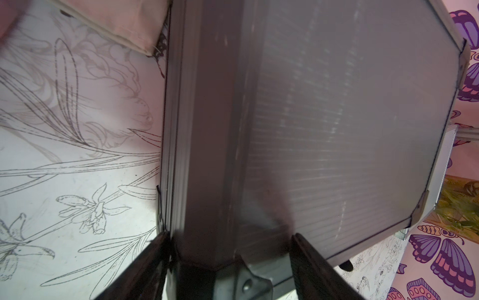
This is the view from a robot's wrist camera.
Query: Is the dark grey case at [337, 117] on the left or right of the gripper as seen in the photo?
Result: Right, no doubt.
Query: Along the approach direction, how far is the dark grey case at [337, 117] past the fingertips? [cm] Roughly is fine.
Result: Approximately 3 cm.
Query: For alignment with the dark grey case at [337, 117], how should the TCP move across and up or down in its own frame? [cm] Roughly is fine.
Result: You'd move 6 cm to the right and 6 cm up.
